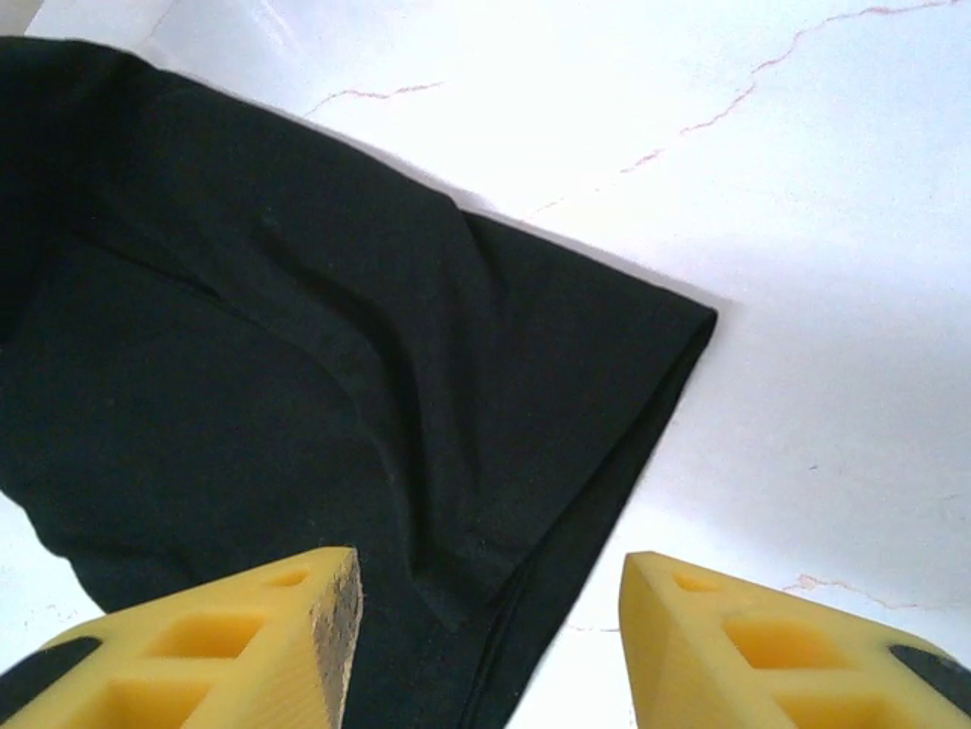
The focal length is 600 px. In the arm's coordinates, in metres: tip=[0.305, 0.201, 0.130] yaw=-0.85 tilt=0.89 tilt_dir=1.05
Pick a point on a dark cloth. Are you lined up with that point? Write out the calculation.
Dark cloth: at (275, 356)
Where the gripper would land if lowered straight down: (619, 584)
Gap right in the image ≈ -0.151 m
Gap up in the image ≈ 0.099 m
Image right, in the arm's axes = (cos(yaw), sin(yaw)) = (cos(-0.85), sin(-0.85)) = (0.660, -0.751)
Image up, in the arm's axes = (-sin(yaw), cos(yaw)) = (0.751, 0.660)
Move = gap right * image right + gap up * image up = -0.151 * (0.660, -0.751) + 0.099 * (0.751, 0.660) = (-0.025, 0.179) m
Goal = tip + move = (0.305, 0.201) + (-0.025, 0.179) = (0.280, 0.380) m
Length of the move = sqrt((-0.025)^2 + 0.179^2) = 0.181 m
Lined up (within 0.02 m)? 0.181 >= 0.02, so no
